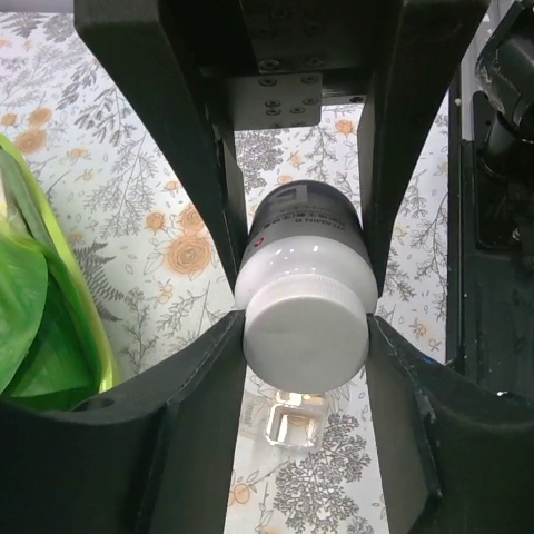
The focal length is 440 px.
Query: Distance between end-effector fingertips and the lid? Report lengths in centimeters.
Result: 1.9cm
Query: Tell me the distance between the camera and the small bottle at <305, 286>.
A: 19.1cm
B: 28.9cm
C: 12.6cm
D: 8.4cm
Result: C: 12.6cm
